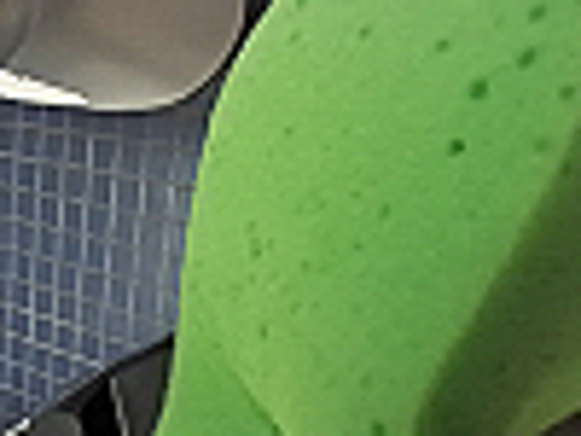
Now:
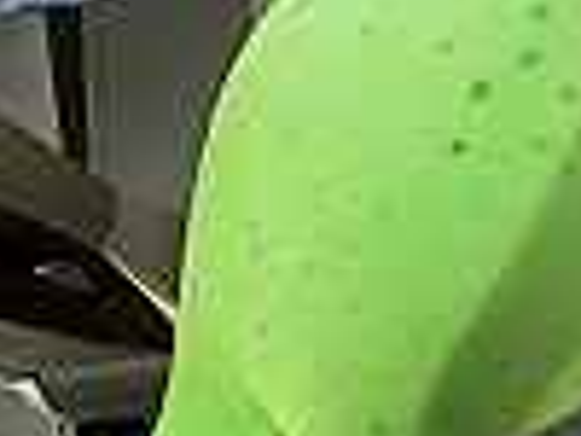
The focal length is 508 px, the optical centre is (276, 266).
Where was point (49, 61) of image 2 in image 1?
out of view
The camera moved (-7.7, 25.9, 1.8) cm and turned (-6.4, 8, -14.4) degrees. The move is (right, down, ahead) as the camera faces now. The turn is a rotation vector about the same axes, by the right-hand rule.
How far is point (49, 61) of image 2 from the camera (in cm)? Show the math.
Match in image 1: out of view, so can't triangulate
Depth ≈ 45.0 cm
